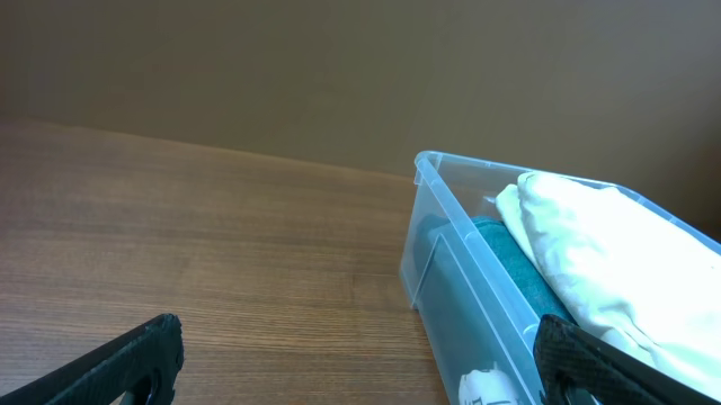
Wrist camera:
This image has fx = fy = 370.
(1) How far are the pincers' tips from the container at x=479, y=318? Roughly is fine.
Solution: Roughly 7 inches.
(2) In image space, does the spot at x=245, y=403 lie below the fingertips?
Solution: Yes.
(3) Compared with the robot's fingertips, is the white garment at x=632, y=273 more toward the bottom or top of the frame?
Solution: Top.
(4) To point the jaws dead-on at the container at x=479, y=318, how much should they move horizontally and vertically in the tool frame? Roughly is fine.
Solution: 3 inches right, then 4 inches down.
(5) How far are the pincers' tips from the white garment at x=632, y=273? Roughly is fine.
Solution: Roughly 9 inches.
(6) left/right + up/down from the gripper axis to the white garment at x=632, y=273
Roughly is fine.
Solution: 7 inches right, then 3 inches down.
